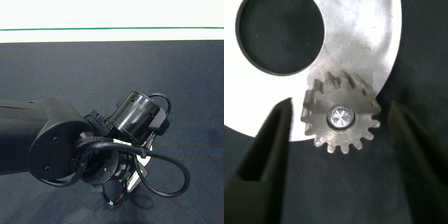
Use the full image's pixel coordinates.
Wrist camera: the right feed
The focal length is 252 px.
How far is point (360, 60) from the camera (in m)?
0.148
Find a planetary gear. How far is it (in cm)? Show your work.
Pixel: (340, 118)
Edges: (303, 109), (376, 113)
Size in the image = sqrt((376 - 303)**2 + (113 - 109)**2) = 73 px
True size ~ 3.5 cm
Depth = focal length * true size / size in the image = 252 * 3.5 / 73 = 12.1 cm
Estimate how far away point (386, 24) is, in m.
0.141
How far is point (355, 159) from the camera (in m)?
0.177
